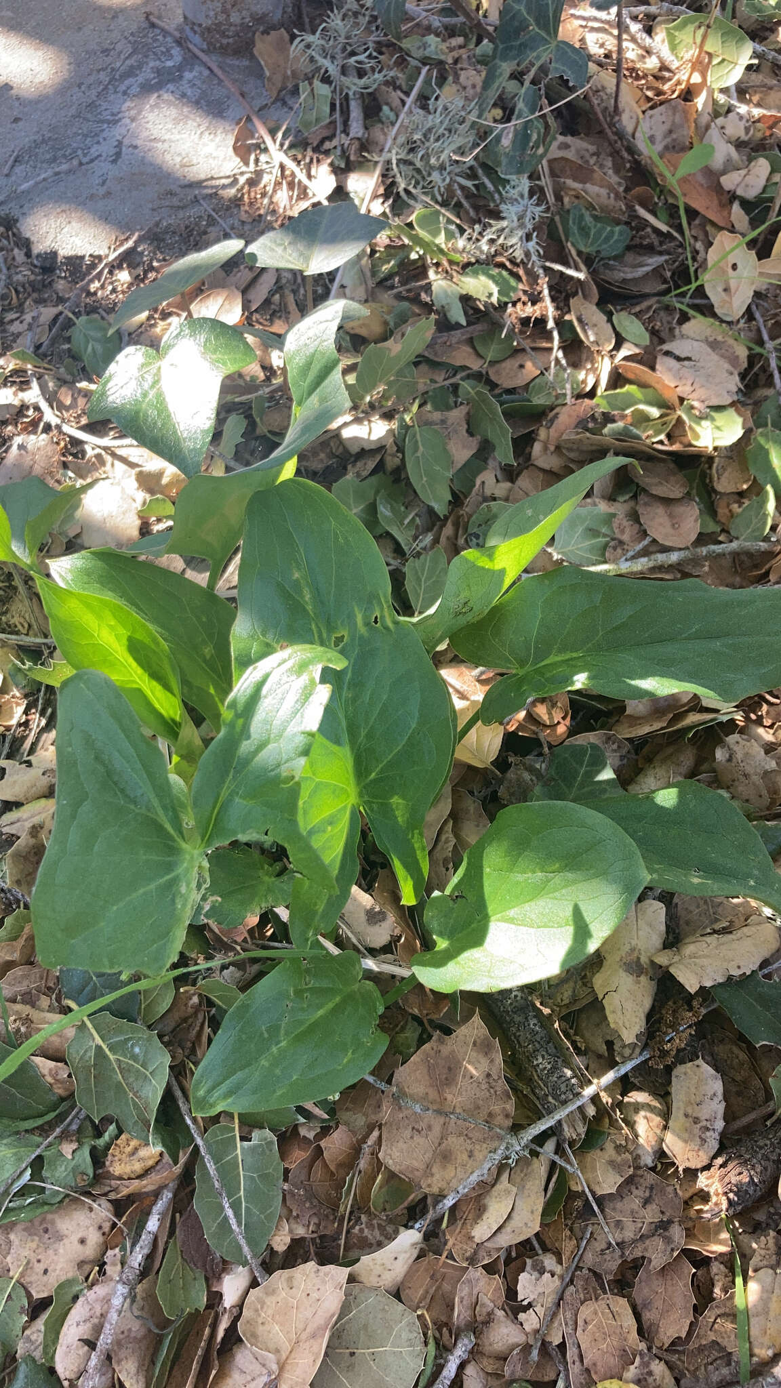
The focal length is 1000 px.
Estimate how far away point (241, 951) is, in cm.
42.1
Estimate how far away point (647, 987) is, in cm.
39.6
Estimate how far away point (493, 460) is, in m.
0.533
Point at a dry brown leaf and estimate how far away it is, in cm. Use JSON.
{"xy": [455, 1092], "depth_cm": 38.1}
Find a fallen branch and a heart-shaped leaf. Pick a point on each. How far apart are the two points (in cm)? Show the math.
Fallen branch: pixel (214, 1182), depth ~ 36.9 cm
Heart-shaped leaf: pixel (173, 389), depth ~ 39.6 cm
Difference in the image plane ~ 30.3 cm
Depth difference = 39.6 - 36.9 = 2.7 cm
Total distance = sqrt(difference in the image plane**2 + depth difference**2) = sqrt(30.3**2 + 2.7**2) = 30.4 cm
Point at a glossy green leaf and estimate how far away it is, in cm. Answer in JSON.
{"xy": [377, 676], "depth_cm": 35.3}
